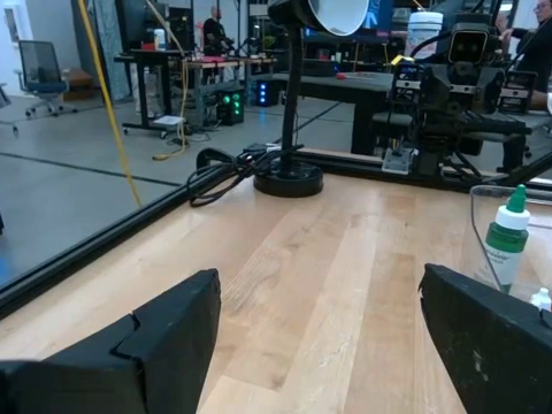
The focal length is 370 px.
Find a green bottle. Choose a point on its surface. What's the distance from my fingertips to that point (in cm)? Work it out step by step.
Where the fingertips would meet: at (318, 276), depth: about 11.0 cm
Green bottle: at (506, 237), depth: about 35.6 cm
Forward = object depth - fingertip depth = 35.6 - 11.0 = 24.6 cm
Right of the fingertips: about 20.5 cm
Down from the fingertips: about 0.7 cm
Total distance = sqrt(forward^2 + right^2 + down^2) = sqrt(24.6^2 + 20.5^2 + 0.7^2) = 32.0 cm
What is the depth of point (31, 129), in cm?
451.7
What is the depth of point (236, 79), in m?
4.672
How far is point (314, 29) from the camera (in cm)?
53.3
